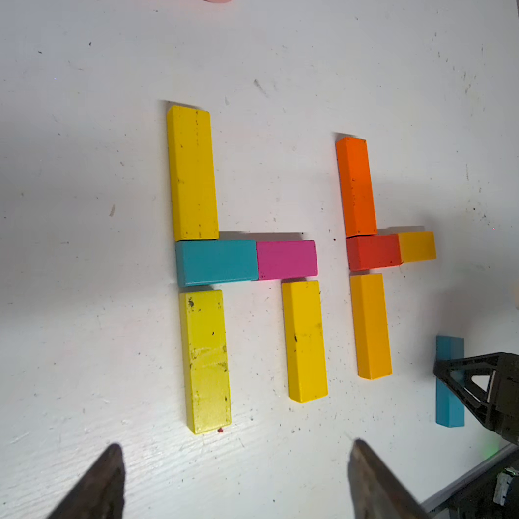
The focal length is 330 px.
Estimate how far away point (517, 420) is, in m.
0.273
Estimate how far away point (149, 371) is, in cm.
22.0
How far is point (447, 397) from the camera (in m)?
0.353
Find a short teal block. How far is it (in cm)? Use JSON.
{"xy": [216, 263], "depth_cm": 23.3}
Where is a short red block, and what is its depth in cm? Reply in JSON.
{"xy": [374, 253], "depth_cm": 31.4}
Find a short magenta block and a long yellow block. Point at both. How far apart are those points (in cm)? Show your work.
Short magenta block: at (287, 258), depth ~ 26.4 cm
Long yellow block: at (192, 173), depth ~ 23.1 cm
Difference across the image ~ 9.0 cm
Depth difference = 26.4 - 23.1 = 3.3 cm
Straight-line distance = sqrt(difference across the image**2 + depth difference**2) = sqrt(9.0**2 + 3.3**2) = 9.6 cm
